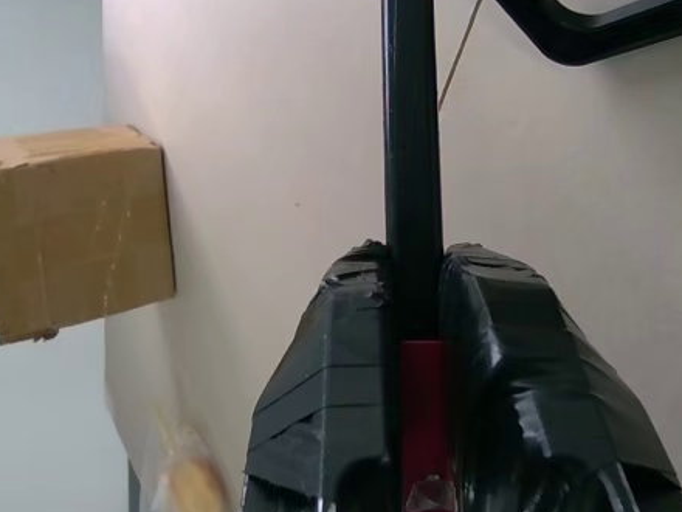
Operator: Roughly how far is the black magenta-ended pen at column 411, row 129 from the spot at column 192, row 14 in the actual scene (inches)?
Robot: 13.1 in
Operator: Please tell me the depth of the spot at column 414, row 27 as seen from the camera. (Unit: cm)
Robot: 9.5 cm
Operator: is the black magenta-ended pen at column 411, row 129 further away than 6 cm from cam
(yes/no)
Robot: yes
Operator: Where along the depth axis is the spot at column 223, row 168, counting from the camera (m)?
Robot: 0.398 m
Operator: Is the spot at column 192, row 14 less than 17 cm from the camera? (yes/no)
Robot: no
